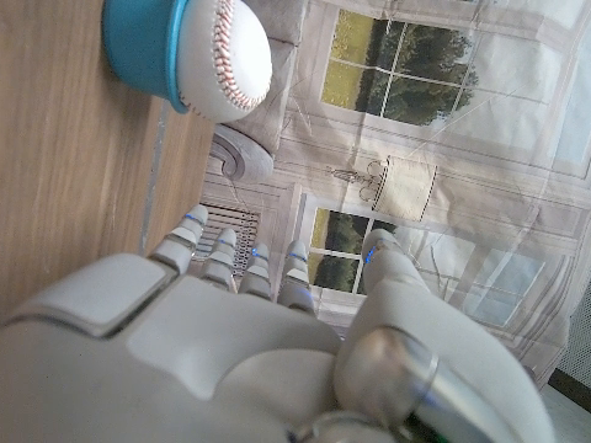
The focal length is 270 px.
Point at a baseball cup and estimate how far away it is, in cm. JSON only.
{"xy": [198, 55], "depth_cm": 15.7}
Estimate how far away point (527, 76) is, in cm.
49.4
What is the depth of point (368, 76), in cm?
53.1
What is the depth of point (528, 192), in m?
0.55
